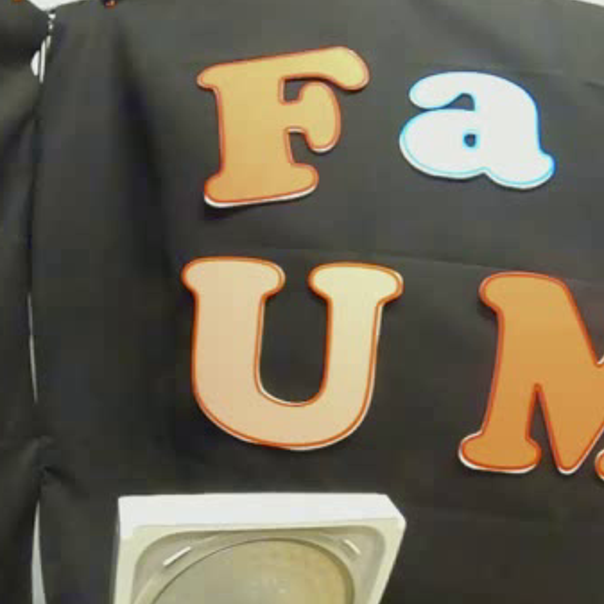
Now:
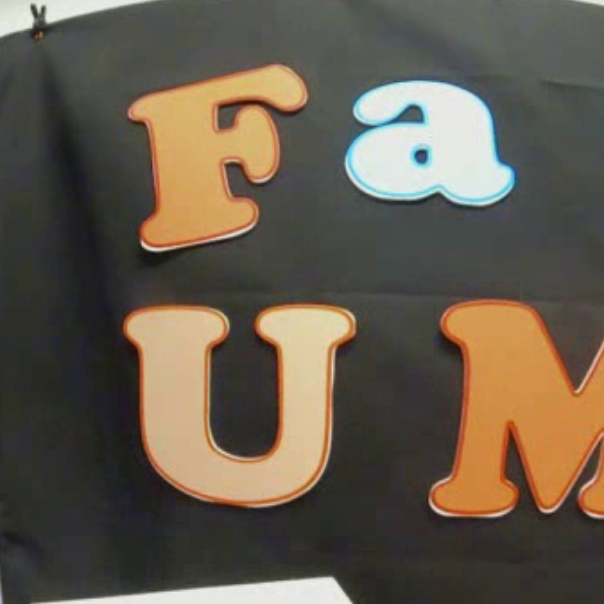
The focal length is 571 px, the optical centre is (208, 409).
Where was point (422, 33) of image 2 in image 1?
[476, 28]
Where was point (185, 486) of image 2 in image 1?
[229, 427]
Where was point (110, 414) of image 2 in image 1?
[160, 358]
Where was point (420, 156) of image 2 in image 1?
[469, 140]
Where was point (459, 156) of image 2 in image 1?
[505, 143]
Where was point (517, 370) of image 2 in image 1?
[546, 338]
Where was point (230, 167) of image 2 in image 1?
[293, 136]
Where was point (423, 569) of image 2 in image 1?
[448, 518]
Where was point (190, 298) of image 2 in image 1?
[249, 251]
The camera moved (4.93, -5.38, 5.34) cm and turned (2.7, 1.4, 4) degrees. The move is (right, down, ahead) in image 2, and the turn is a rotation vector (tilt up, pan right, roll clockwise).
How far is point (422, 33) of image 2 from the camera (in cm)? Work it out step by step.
Same point in image 1: (476, 28)
Lens distortion: too large to triangulate
Depth by eye ≈ 68.8 cm
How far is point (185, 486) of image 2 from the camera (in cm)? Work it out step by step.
Same point in image 1: (229, 427)
Lens distortion: too large to triangulate
Depth by eye ≈ 82.9 cm
